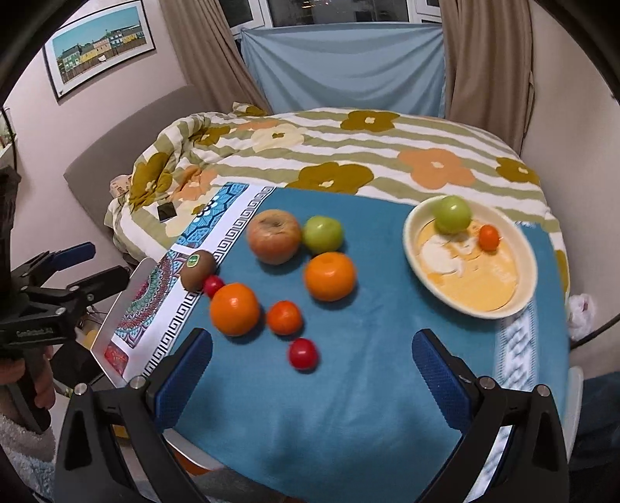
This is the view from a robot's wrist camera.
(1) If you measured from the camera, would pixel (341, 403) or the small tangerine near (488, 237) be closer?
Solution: Pixel (341, 403).
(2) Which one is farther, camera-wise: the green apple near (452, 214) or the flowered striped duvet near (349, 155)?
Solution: The flowered striped duvet.
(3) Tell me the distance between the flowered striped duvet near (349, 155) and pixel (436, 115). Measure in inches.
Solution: 36.4 inches.
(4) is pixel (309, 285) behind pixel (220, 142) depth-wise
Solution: No.
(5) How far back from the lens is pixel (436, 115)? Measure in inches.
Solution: 44.7 inches.
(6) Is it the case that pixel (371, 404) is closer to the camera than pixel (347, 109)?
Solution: Yes.
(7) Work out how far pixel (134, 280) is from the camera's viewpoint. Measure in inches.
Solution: 12.3 inches.
